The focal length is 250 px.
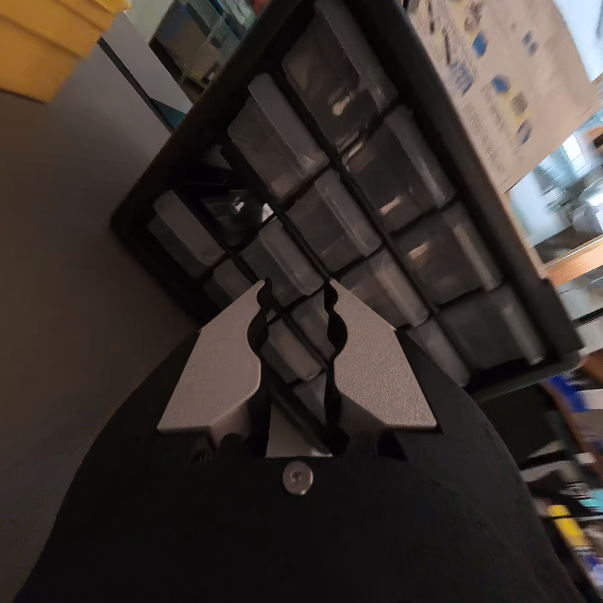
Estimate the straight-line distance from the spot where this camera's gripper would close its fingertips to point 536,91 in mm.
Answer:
501

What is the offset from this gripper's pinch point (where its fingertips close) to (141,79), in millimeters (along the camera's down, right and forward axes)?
(-311, -233, 217)

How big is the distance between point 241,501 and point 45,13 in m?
0.281

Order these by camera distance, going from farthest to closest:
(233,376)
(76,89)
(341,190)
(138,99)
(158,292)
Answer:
(138,99)
(76,89)
(158,292)
(341,190)
(233,376)

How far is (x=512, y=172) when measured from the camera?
372 millimetres

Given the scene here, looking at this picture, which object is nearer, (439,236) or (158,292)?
(439,236)

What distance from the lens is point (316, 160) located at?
0.479ft

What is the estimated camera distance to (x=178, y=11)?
2.524 meters

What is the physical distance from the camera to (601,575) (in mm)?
2692

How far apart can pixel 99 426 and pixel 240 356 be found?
0.099 meters

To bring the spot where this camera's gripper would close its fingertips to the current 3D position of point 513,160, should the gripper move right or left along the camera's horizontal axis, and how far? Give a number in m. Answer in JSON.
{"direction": "right", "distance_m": 0.311}

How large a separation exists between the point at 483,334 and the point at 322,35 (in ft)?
0.636

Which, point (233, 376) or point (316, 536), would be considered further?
point (233, 376)

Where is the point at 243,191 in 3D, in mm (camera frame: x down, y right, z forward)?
(-79, -41, 180)

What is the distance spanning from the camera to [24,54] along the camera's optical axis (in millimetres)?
168

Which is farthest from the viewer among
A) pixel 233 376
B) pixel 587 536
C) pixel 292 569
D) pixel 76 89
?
pixel 587 536

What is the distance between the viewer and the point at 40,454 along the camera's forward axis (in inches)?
4.10

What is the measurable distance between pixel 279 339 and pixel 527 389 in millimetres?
1009

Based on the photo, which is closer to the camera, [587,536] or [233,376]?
[233,376]

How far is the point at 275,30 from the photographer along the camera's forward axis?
0.399 ft

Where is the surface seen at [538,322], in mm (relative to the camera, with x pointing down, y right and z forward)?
(12, 141, 151)

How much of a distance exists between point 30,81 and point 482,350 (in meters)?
0.375

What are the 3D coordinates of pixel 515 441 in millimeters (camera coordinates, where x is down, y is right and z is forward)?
(485, 741, 875)

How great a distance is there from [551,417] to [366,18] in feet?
8.572

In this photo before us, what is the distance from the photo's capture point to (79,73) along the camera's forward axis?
0.261m

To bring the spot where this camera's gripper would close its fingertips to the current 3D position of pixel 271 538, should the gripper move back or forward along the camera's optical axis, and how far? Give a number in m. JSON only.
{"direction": "back", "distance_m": 0.111}

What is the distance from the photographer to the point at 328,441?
8.90 inches
